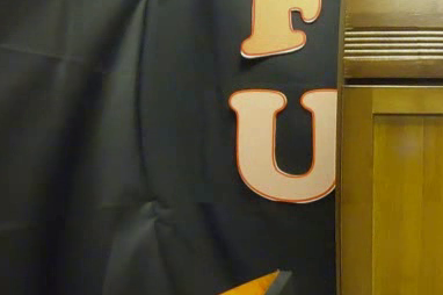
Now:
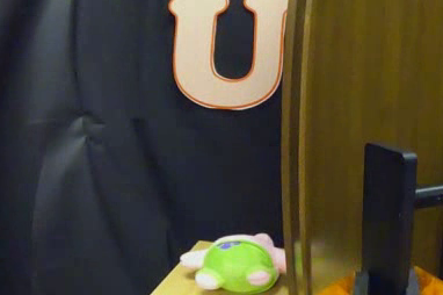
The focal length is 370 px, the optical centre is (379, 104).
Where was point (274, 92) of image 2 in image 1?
[332, 188]
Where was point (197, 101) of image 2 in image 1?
[261, 194]
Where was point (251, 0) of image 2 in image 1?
[307, 99]
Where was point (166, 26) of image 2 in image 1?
[227, 121]
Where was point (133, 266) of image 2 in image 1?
out of view
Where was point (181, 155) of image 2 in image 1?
[247, 239]
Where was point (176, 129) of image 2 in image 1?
[242, 216]
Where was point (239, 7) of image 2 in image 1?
[296, 106]
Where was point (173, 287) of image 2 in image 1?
out of view
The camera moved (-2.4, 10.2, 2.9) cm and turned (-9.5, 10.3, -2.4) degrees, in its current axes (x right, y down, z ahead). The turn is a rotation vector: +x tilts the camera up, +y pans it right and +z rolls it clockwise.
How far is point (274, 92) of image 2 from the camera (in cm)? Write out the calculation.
Match in image 1: (332, 188)
Lens distortion: too large to triangulate
Depth ~ 86.6 cm
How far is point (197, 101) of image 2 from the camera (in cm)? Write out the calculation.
Match in image 1: (261, 194)
Lens distortion: too large to triangulate
Depth ~ 83.9 cm
